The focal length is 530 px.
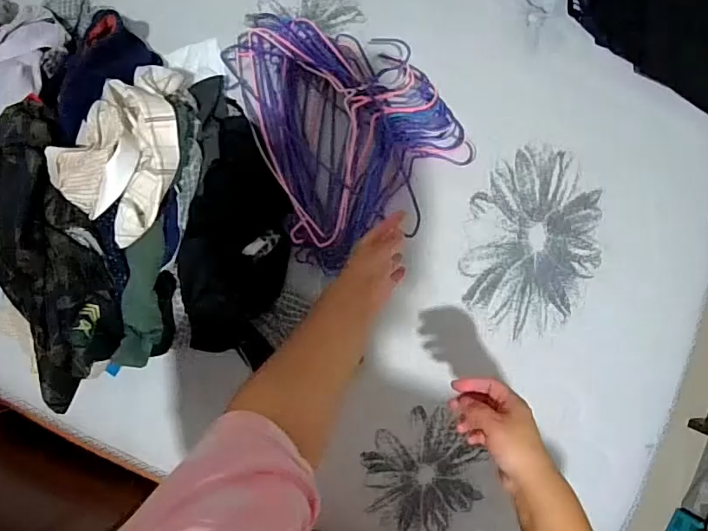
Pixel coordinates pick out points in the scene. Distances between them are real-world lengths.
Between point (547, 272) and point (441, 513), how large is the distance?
435 mm

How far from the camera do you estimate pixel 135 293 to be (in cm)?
63.9

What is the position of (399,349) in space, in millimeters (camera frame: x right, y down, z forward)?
(71, 131, 828)

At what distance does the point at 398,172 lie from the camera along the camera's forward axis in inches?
32.79

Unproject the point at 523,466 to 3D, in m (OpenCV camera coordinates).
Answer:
(0.159, 0.184, 0.452)

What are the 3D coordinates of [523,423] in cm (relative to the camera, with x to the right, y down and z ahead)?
(16.2, 14.8, 47.2)

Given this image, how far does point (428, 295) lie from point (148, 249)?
1.404 feet

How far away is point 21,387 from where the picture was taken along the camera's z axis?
0.80 m

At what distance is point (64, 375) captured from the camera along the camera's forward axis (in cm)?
57.9

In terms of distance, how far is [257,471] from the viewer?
338 mm

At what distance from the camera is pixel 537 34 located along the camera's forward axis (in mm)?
874

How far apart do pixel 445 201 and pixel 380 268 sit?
11.53 inches

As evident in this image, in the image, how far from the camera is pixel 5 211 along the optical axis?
20.88 inches

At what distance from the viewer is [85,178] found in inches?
21.94

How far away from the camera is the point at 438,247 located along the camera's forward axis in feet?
2.75
